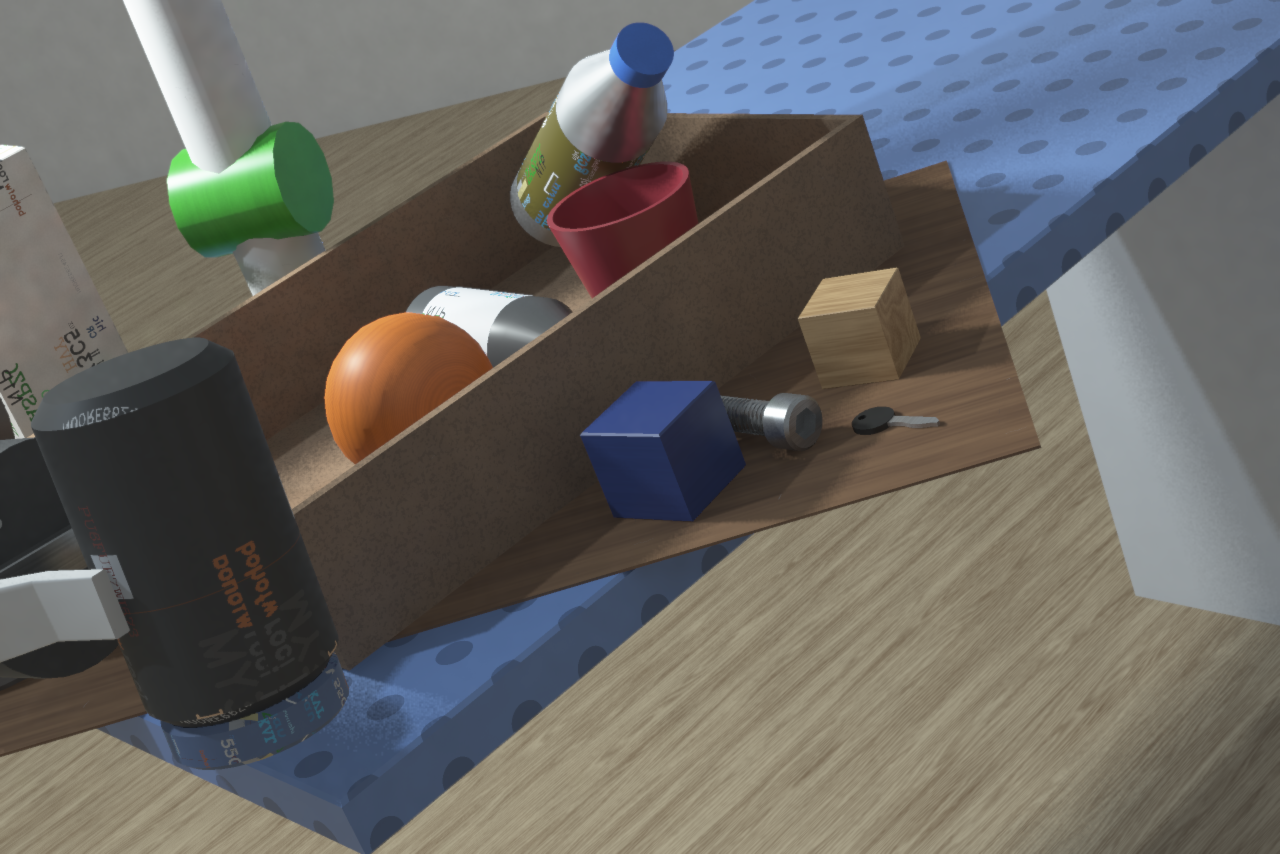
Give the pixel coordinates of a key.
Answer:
(887, 419)

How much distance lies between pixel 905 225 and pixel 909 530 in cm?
119.0

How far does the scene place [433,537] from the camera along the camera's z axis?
3.056 feet

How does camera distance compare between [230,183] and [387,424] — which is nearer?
[387,424]

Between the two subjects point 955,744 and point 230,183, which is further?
point 955,744

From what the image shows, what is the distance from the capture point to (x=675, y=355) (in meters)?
1.010

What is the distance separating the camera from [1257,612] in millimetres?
1932

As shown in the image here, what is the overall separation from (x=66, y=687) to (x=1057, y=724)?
3.692 feet

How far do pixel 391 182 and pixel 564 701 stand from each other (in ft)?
6.687

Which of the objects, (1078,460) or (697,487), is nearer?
(697,487)

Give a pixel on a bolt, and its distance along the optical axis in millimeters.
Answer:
[778,419], 933 millimeters

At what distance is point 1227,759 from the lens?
1.785 m

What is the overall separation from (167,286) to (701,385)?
3.200 meters

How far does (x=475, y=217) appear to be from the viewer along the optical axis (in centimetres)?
123.8

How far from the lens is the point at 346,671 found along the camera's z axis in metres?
0.914

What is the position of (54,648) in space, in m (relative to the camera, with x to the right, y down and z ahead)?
(-0.195, 0.074, 0.711)

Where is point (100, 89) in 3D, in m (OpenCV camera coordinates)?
(-1.176, -0.735, 4.651)

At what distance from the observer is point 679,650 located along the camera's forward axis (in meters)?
2.236

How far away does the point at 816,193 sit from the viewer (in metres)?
1.058
